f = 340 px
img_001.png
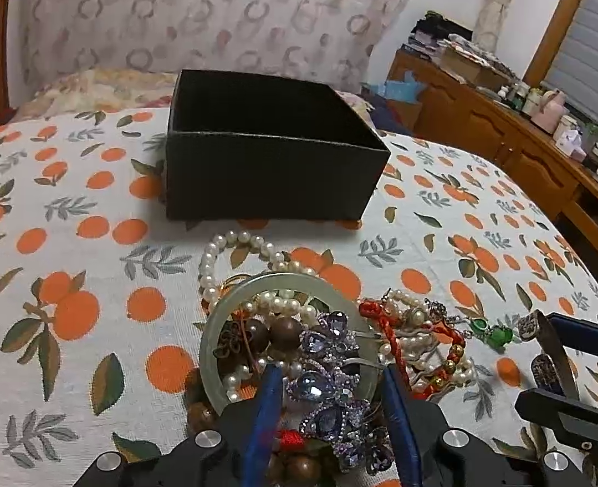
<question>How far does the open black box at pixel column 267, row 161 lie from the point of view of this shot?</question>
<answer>179 mm.</answer>
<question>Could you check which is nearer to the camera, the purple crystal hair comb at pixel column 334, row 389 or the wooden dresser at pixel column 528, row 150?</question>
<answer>Going with the purple crystal hair comb.</answer>
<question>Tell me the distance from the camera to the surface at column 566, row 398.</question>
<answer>Maybe 97 mm.</answer>
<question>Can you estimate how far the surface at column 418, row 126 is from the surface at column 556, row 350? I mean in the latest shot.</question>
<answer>Looks like 1985 mm.</answer>
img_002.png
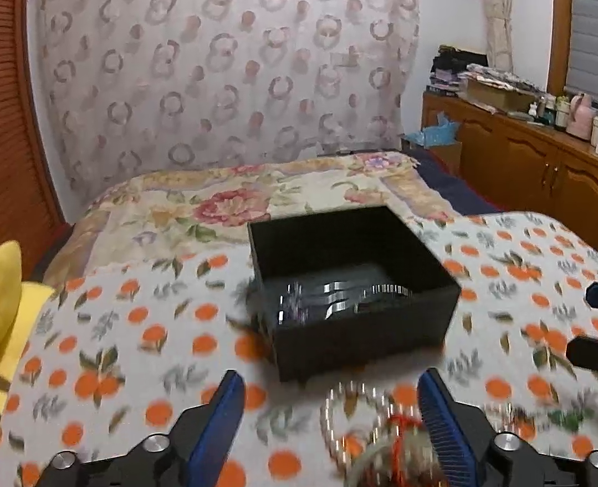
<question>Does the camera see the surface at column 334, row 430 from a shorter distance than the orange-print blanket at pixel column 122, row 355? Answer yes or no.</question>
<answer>yes</answer>
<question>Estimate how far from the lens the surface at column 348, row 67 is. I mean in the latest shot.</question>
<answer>Looks like 1916 mm.</answer>
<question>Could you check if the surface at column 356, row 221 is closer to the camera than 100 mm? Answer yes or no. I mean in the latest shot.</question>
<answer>no</answer>
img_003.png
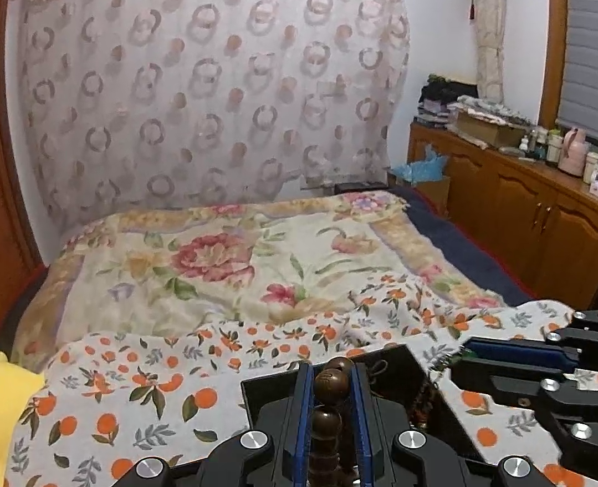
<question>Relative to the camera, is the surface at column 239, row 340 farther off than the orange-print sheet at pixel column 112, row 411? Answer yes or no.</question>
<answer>yes</answer>
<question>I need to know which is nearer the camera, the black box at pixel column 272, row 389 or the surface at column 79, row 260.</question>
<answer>The black box at pixel column 272, row 389 sits closer.</answer>
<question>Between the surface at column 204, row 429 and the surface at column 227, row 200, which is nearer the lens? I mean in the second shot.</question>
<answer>The surface at column 204, row 429, by the look of it.</answer>
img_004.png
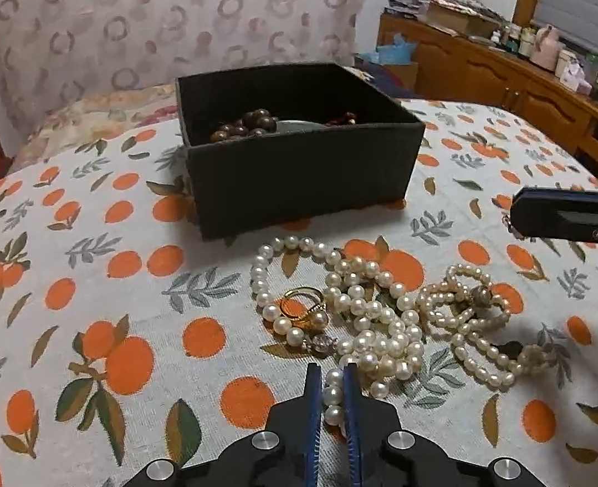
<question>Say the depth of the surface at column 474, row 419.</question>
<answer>114 mm from the camera.</answer>
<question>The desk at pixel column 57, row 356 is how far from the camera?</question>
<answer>It's roughly 127 mm from the lens.</answer>
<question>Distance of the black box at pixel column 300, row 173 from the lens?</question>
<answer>171 mm.</answer>
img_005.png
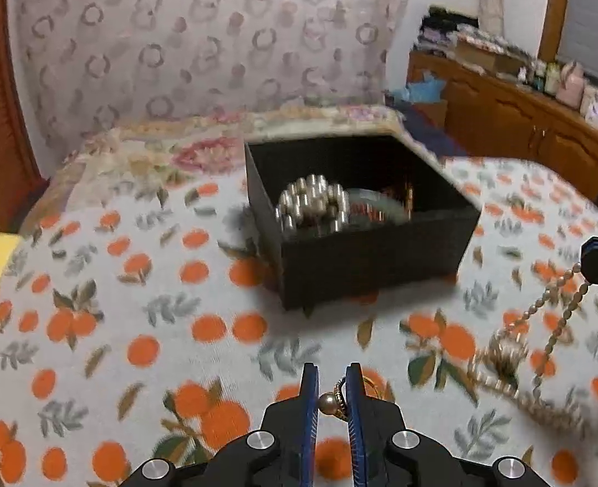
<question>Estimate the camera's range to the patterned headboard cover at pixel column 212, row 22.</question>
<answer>The camera is 1599 mm from the patterned headboard cover at pixel column 212, row 22.</answer>
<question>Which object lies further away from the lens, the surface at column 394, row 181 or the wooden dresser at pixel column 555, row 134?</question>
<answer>I'd go with the wooden dresser at pixel column 555, row 134.</answer>
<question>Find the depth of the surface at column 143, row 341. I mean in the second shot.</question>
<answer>The camera is 255 mm from the surface at column 143, row 341.</answer>
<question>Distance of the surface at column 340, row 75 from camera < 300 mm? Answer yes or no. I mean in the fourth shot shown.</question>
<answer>yes</answer>
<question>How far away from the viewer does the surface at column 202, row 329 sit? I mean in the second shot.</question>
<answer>Approximately 264 mm.</answer>
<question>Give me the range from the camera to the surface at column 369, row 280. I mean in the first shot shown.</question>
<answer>Approximately 194 mm.</answer>
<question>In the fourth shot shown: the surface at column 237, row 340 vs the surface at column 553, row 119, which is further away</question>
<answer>My answer is the surface at column 553, row 119.</answer>
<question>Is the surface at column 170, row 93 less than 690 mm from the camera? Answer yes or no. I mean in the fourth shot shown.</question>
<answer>no</answer>
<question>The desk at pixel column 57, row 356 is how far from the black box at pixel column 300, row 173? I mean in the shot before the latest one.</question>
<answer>That's roughly 152 mm.</answer>
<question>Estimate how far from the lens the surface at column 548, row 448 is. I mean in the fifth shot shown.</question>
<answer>About 122 mm.</answer>
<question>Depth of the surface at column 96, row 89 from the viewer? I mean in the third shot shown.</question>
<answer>I'd estimate 1512 mm.</answer>
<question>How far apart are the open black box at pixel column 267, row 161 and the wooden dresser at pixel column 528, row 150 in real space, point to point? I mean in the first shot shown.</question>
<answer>Close to 1488 mm.</answer>
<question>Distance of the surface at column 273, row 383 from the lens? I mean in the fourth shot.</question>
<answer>Roughly 126 mm.</answer>
